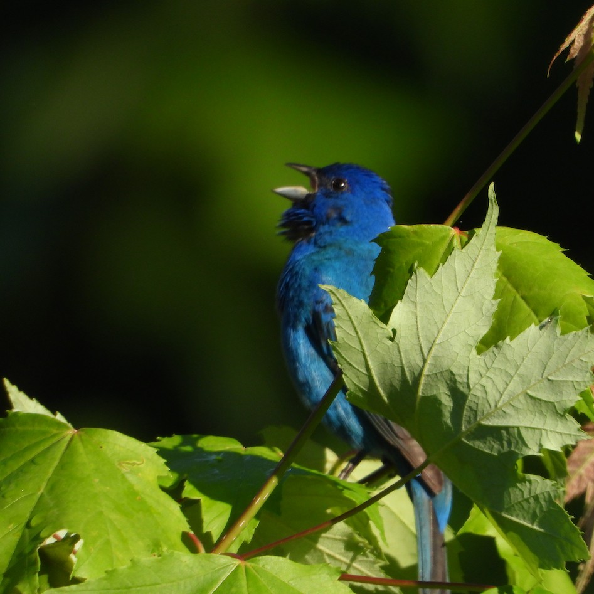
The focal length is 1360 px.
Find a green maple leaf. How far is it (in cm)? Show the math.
Location: (475, 388)
Opposite edges: (409, 280), (587, 554)
Apparent size = sqrt((587 - 409)^2 + (554 - 280)^2) = 327 px
Real size ≈ 7.7 cm
Distance from the camera = focal length * real size / apparent size = 1360 * 7.7 / 327 = 32.0 cm
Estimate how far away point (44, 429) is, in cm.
33.6
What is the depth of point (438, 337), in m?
0.321
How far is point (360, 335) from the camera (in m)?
0.323
